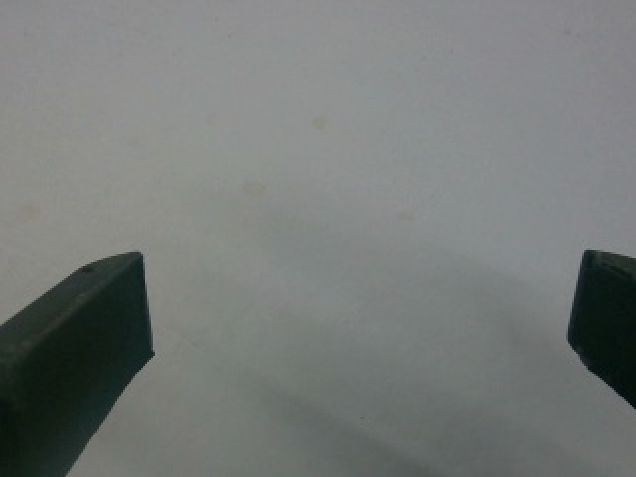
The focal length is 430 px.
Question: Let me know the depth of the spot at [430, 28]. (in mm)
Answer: Around 222 mm.

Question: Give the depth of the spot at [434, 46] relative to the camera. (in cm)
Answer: Around 21.4 cm.

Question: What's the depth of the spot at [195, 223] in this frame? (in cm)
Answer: Around 16.2 cm.

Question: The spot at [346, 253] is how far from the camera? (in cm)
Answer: Around 15.3 cm.

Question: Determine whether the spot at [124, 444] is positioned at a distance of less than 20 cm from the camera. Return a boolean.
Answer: True

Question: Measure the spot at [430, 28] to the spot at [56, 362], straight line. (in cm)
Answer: Around 22.6 cm.

